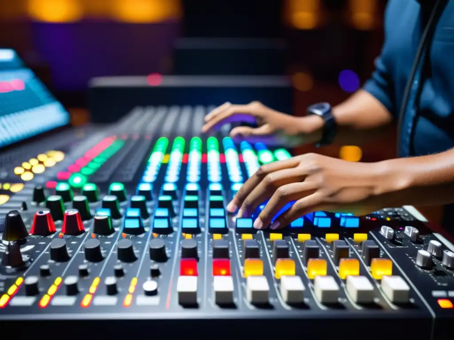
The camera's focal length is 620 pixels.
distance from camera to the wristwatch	88.1 centimetres
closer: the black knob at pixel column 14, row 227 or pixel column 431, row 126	The black knob at pixel column 14, row 227
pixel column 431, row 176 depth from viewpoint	55.3 centimetres
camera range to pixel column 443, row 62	72.4 centimetres
